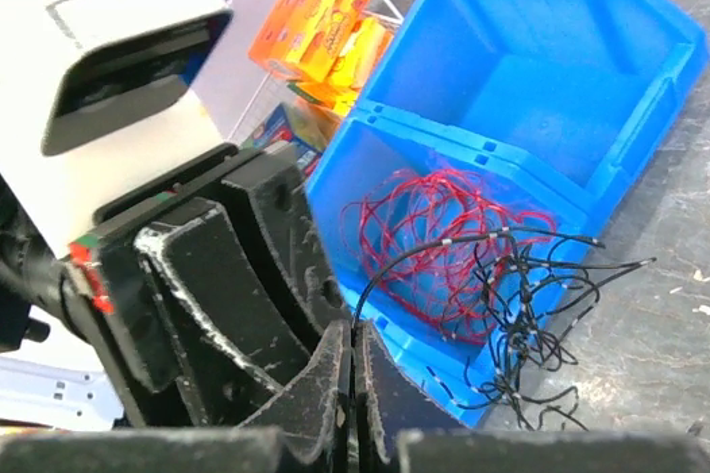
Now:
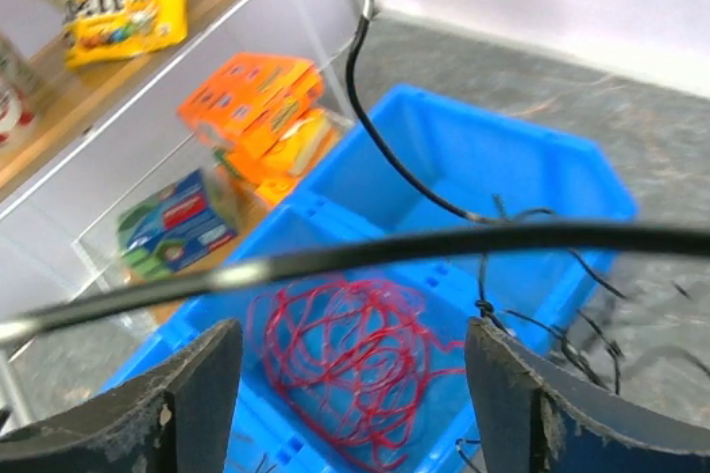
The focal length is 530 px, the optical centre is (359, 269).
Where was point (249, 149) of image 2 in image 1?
[312, 74]
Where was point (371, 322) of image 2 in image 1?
[452, 209]
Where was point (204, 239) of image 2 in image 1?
[299, 166]
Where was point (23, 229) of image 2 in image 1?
hidden
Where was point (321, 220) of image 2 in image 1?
[383, 125]
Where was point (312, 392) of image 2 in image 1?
[407, 282]
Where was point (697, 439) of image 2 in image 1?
on the gripper
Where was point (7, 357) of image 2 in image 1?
hidden
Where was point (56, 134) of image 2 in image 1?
hidden
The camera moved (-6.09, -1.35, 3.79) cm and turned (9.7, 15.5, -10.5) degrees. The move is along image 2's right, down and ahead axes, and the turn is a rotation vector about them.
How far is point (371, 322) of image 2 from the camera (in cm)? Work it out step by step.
In image 1: (452, 209)
Lens distortion: small
Without the rotation = (452, 209) rotated by (-9.7, -15.5, 10.5) degrees = (309, 304)
Parallax in x = 309 - 371 = -62 px
Pixels from centre = 309 - 359 = -50 px
Depth = (focal length * move right - pixels from centre * move ahead) / parallax = (530 * (-6.09) - (-50) * 3.79) / (-62) = (-3227.7 - (-189.5)) / (-62) = -3038.2 / (-62) = 49.0 cm
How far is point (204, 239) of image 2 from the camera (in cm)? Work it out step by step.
In image 1: (299, 166)
Lens distortion: small
Without the rotation = (299, 166) rotated by (-9.7, -15.5, 10.5) degrees = (162, 230)
Parallax in x = 162 - 204 = -42 px
Pixels from centre = 162 - 359 = -197 px
Depth = (focal length * move right - pixels from centre * move ahead) / parallax = (530 * (-6.09) - (-197) * 3.79) / (-42) = (-3227.7 - (-746.63)) / (-42) = -2481.07 / (-42) = 59.1 cm
